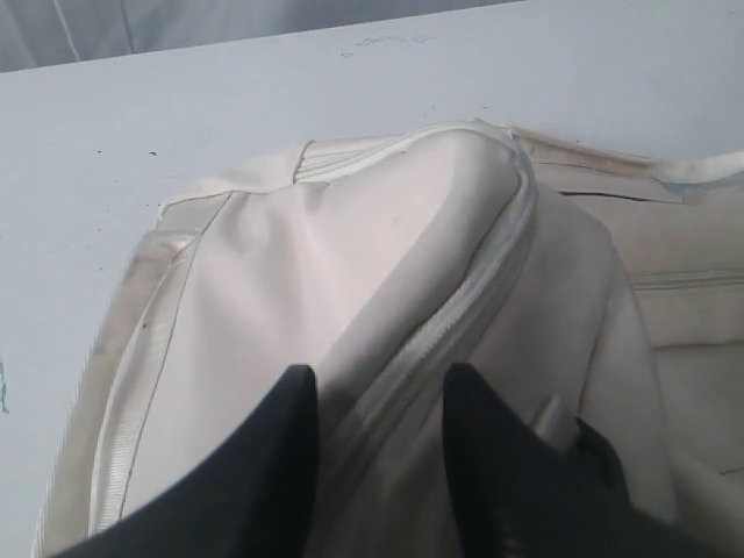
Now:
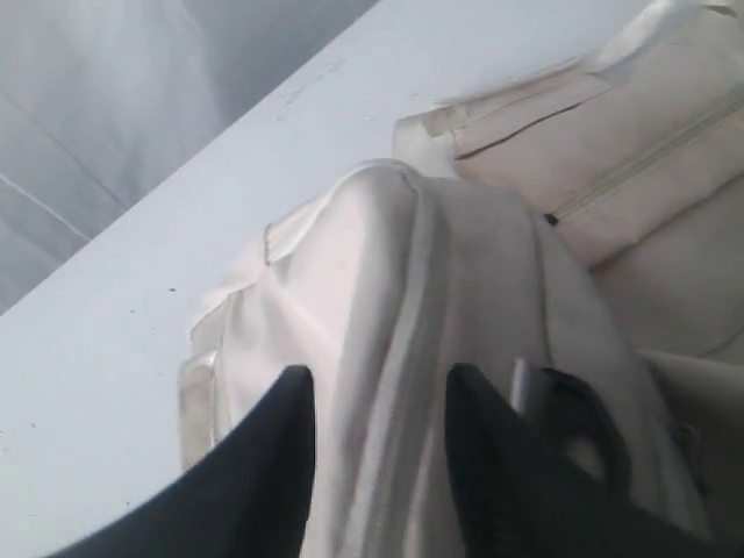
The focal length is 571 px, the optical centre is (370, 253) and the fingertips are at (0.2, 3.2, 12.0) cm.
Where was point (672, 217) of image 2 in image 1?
[681, 345]
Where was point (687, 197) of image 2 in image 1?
[705, 334]
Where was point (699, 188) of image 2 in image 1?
[716, 332]
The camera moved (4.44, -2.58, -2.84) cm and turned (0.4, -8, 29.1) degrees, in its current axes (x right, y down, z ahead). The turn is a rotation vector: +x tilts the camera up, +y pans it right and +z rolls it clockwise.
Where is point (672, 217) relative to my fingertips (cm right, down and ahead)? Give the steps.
Match in image 1: (681, 345)
Lens distortion: small
With the camera's turn undone = (681, 345) rotated by (-0.4, 8, -29.1) degrees = (798, 158)
Disparity in x = 798 - 672 = 126 px
Pixels from centre = 798 - 370 = 428 px
Depth = (focal length × move right - pixels from centre × move ahead) / disparity = (571 × 4.44 - 428 × (-2.84)) / 126 = (2535.24 - (-1215.52)) / 126 = 3750.76 / 126 = 29.8 cm
Right of the camera ≈ 15.6 cm
Down from the camera ≈ -1.8 cm
From the fingertips = (right, down, depth) - fingertips = (15.6, -1.8, 29.8) - (0.2, 3.2, 12.0) = (15.4, -5.0, 17.8) cm
Between the fingers? no
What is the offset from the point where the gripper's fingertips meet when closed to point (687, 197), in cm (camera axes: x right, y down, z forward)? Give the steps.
Match in image 1: (705, 334)
Lens distortion: small
With the camera's turn undone = (705, 334) rotated by (-0.4, 8, -29.1) degrees = (817, 134)
Disparity in x = 817 - 687 = 130 px
Pixels from centre = 817 - 370 = 447 px
Depth = (focal length × move right - pixels from centre × move ahead) / disparity = (571 × 4.44 - 447 × (-2.84)) / 130 = (2535.24 - (-1269.48)) / 130 = 3804.72 / 130 = 29.3 cm
Right of the camera ≈ 16.1 cm
Down from the camera ≈ -2.8 cm
From the fingertips = (right, down, depth) - fingertips = (16.1, -2.8, 29.3) - (0.2, 3.2, 12.0) = (15.9, -6.0, 17.3) cm
Between the fingers? no
